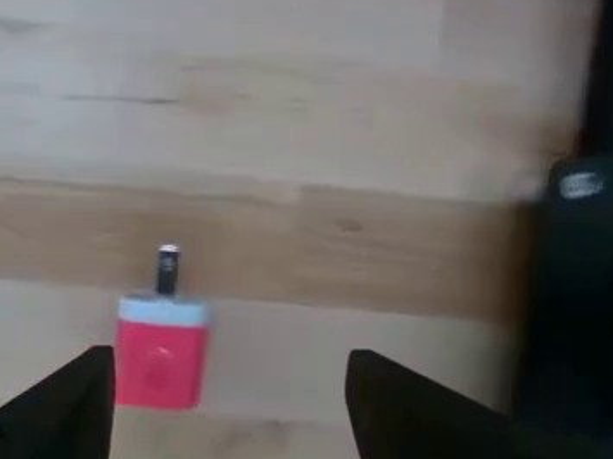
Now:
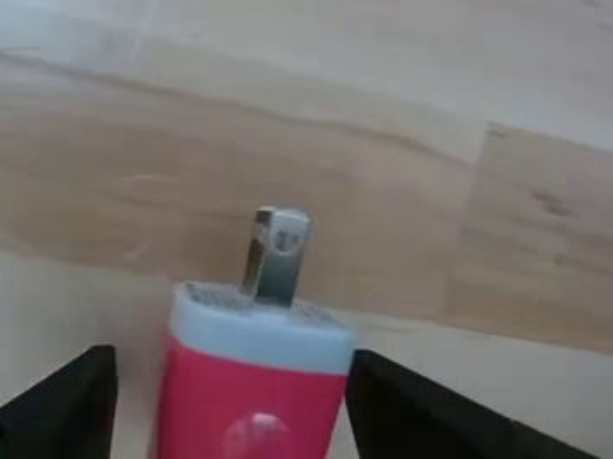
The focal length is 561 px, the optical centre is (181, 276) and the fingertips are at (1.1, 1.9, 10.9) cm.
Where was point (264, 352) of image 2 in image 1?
[159, 319]
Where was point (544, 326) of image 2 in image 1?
[356, 299]
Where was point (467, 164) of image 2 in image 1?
[291, 209]
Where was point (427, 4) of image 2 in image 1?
[254, 123]
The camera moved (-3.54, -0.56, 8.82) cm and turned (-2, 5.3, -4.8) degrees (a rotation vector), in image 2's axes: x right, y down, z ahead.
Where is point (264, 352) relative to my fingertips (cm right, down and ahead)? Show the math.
Match in image 1: (159, 319)
Lens distortion: small
Corrected for the turn = (159, 319) rotated by (2, -5.3, 4.8) degrees = (104, 295)
Disparity in x = 104 - 264 = -160 px
Pixels from centre = 104 - 181 = -77 px
Depth = (focal length · move right - pixels from centre · move ahead) / disparity = (561 · (-3.54) - (-77) · 8.82) / (-160) = (-1985.94 - (-679.14)) / (-160) = -1306.8 / (-160) = 8.2 cm
Right of the camera = (x - centre x) · depth / focal length = (264 - 181) · 8.2 / 561 = 1.2 cm
Down from the camera = (y - centre y) · depth / focal length = (352 - 276) · 8.2 / 561 = 1.1 cm
From the fingertips = (right, down, depth) - fingertips = (1.2, 1.1, 8.2) - (1.1, 1.9, 10.9) = (0.1, -0.8, -2.7) cm
Between the fingers? maybe
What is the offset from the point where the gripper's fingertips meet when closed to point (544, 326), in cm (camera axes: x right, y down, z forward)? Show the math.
Match in image 1: (356, 299)
Lens distortion: small
Corrected for the turn = (356, 299) rotated by (2, -5.3, 4.8) degrees = (299, 291)
Disparity in x = 299 - 544 = -245 px
Pixels from centre = 299 - 181 = 118 px
Depth = (focal length · move right - pixels from centre · move ahead) / disparity = (561 · (-3.54) - 118 · 8.82) / (-245) = (-1985.94 - 1040.76) / (-245) = -3026.7 / (-245) = 12.4 cm
Right of the camera = (x - centre x) · depth / focal length = (544 - 181) · 12.4 / 561 = 8.0 cm
Down from the camera = (y - centre y) · depth / focal length = (326 - 276) · 12.4 / 561 = 1.1 cm
From the fingertips = (right, down, depth) - fingertips = (8.0, 1.1, 12.4) - (1.1, 1.9, 10.9) = (6.9, -0.8, 1.5) cm
Between the fingers? no
